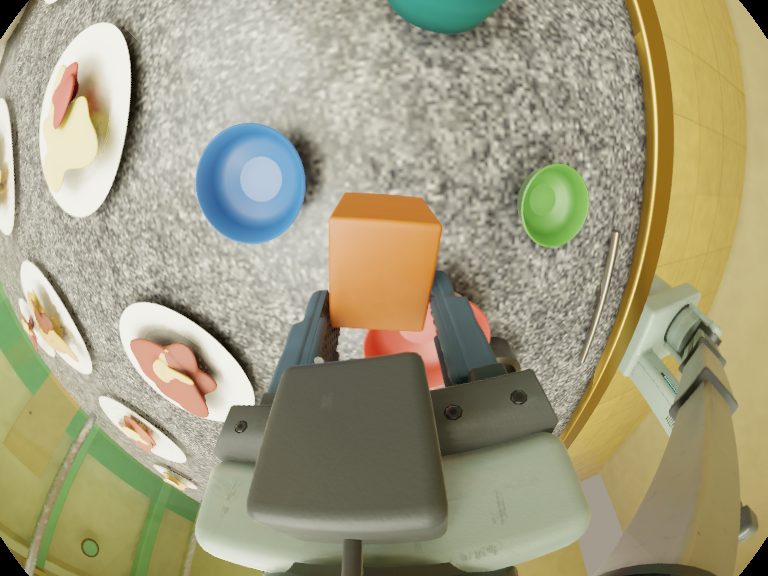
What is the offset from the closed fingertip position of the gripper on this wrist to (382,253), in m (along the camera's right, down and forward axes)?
(0.001, -0.023, -0.036)

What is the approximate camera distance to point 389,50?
9.14 inches

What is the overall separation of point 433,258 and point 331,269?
0.154ft

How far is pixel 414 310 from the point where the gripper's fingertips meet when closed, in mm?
27

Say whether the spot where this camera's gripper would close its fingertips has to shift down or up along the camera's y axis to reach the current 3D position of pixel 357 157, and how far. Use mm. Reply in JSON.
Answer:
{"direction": "up", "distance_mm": 161}

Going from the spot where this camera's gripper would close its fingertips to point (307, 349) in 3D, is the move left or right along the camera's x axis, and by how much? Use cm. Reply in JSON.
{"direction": "left", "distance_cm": 3.0}

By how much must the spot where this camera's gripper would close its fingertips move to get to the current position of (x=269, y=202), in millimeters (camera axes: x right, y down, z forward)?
(-142, -115, 156)

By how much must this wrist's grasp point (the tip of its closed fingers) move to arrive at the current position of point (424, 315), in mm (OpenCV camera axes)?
(22, 7, -18)

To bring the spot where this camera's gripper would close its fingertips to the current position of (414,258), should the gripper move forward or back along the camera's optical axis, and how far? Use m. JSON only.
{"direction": "back", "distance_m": 0.035}

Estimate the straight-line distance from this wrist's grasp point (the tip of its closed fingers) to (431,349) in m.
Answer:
0.30

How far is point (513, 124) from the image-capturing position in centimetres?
27.5

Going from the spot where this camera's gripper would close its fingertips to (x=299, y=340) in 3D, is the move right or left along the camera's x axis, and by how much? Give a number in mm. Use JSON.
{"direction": "left", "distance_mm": 35}

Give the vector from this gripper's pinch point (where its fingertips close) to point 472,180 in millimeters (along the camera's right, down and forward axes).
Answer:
(112, -142, 157)

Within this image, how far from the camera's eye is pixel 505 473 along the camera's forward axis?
0.04 metres

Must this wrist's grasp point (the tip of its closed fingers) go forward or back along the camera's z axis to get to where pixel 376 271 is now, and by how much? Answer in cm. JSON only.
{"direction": "back", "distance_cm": 3.2}

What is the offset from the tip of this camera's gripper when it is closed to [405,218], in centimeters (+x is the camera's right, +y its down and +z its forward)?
(1.1, -3.8, -4.0)

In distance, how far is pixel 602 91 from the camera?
23.3 centimetres

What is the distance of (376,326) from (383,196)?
76 millimetres

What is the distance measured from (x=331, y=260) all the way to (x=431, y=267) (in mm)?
46

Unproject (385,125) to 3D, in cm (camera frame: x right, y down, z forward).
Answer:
(0.2, -18.8, 28.1)
